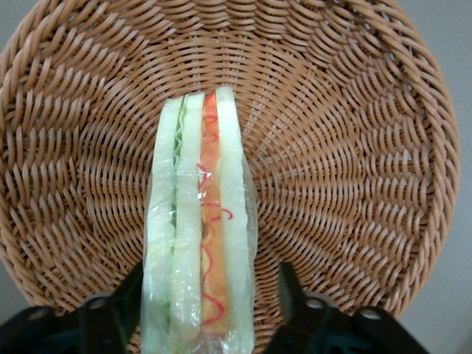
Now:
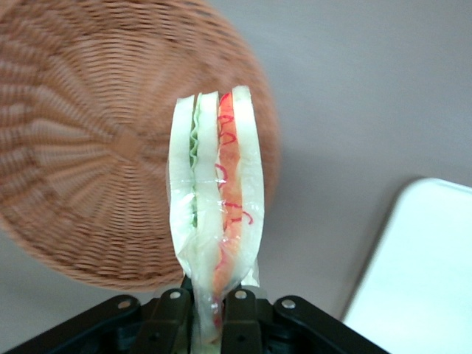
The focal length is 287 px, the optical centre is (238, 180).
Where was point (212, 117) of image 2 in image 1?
moved
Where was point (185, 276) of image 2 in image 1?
on the gripper
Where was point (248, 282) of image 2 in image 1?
moved
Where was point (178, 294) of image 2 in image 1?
on the gripper
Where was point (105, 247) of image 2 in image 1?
hidden
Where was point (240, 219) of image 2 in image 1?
moved
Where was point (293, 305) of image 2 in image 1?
on the gripper
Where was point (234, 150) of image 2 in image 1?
moved
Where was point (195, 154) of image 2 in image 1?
moved
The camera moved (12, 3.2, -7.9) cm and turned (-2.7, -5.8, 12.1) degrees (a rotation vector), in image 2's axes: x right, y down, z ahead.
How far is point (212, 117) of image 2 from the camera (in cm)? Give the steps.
Same point in image 1: it moved, so can't triangulate
Estimated depth ≈ 14.4 cm
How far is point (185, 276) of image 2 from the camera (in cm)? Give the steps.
Same point in image 1: it moves with the camera, so can't triangulate
Estimated depth ≈ 13.4 cm
